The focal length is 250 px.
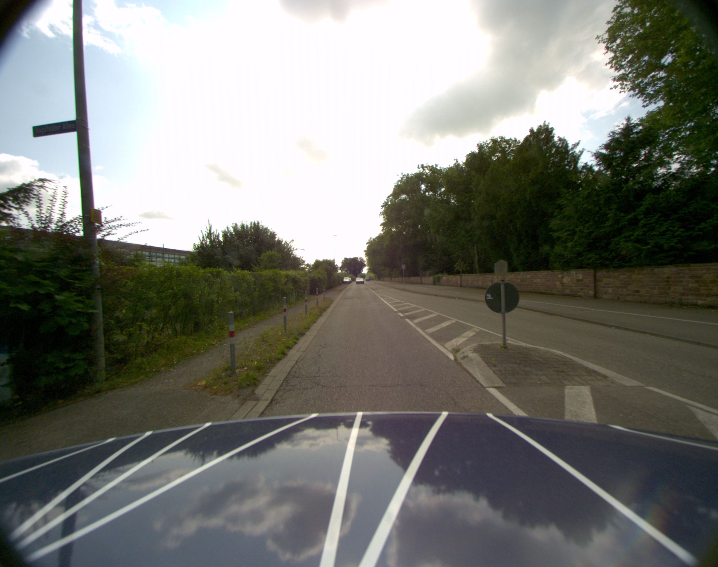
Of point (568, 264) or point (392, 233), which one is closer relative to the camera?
point (568, 264)

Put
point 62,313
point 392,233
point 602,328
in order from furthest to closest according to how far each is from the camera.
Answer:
point 392,233 > point 602,328 > point 62,313

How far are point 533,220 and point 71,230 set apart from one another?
73.7 feet

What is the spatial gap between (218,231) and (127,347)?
2285 cm

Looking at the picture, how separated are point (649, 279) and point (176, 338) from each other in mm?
17522

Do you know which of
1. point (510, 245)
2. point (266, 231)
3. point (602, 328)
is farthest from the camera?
point (266, 231)

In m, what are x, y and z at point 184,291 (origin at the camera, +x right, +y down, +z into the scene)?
(-4.18, 0.12, 5.99)

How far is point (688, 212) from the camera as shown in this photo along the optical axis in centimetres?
1006

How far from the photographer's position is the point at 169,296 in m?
5.16

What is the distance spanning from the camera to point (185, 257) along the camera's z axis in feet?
109

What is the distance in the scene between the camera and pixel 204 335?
6.58 meters

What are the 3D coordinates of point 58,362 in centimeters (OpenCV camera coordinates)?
(-376, 95, 313)

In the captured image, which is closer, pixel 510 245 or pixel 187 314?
pixel 187 314

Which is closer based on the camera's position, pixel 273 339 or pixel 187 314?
pixel 187 314

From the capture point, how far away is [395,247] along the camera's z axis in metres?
51.9

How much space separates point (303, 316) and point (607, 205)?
15917 millimetres

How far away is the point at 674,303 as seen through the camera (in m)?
10.0

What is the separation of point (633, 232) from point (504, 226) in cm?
976

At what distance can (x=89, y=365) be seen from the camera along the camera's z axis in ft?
10.6

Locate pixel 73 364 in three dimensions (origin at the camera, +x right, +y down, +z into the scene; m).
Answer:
(-3.83, 1.04, 3.36)

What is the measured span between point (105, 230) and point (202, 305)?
3.34 meters

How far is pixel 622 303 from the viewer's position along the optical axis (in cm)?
1182

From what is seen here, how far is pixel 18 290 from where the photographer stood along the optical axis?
2930mm
